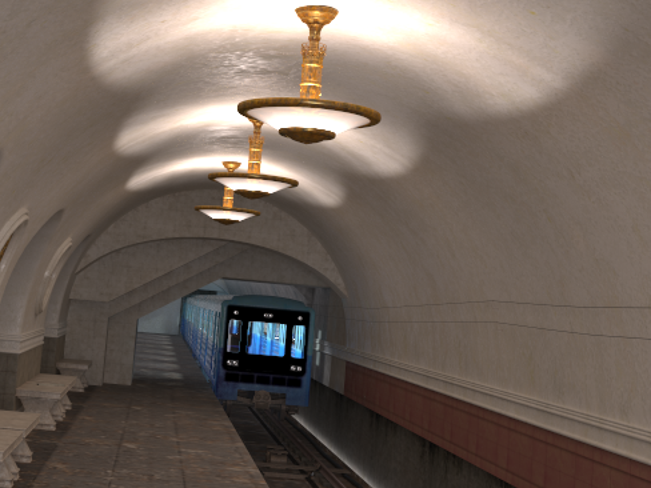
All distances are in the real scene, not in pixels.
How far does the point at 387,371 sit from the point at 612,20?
1313 centimetres

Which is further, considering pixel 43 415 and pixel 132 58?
pixel 43 415

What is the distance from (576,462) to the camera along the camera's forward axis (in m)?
10.9

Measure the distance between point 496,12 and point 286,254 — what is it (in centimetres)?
1540

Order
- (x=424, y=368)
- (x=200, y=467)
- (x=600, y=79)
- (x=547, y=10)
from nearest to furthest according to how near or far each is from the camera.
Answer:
(x=547, y=10)
(x=600, y=79)
(x=200, y=467)
(x=424, y=368)

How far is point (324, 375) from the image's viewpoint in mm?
26328

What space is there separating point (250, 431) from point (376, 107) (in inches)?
733

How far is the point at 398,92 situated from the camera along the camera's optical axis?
34.3 feet

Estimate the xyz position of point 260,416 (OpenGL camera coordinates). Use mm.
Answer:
(-1732, -4558, -31658)

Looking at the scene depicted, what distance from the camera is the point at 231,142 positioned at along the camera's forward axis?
50.9ft

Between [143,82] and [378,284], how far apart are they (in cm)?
1007

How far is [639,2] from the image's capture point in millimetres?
6362

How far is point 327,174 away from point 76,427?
16.2ft

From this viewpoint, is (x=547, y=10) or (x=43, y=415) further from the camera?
(x=43, y=415)

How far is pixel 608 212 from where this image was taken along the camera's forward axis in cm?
913

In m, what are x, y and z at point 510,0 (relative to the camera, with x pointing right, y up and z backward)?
(1.10, 1.47, -7.21)

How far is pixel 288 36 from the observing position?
920 centimetres

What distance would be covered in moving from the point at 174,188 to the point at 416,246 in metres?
7.14

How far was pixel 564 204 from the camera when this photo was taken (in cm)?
986

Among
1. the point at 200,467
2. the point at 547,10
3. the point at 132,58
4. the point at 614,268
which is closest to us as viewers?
the point at 547,10

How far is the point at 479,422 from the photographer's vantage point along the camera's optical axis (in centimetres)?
1404

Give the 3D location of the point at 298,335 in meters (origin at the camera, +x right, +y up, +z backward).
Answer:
(-0.64, -2.07, -27.23)
